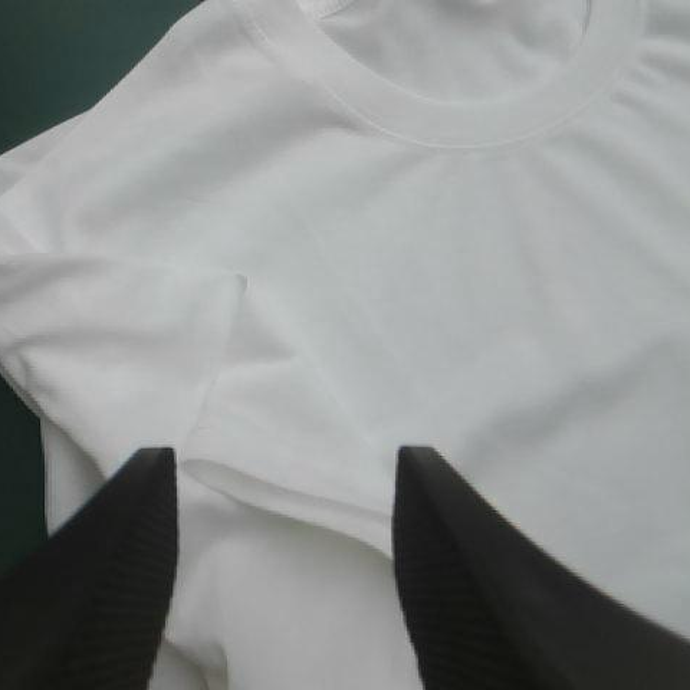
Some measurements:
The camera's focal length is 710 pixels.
1. Sliding the folded sleeve at (104, 347) away from the collar at (479, 122)? Push it right or left, as the camera sees it?
left
2. If the photo is rotated 180 degrees, on which side of the collar at (479, 122) does the folded sleeve at (104, 347) appear, right or left?
right
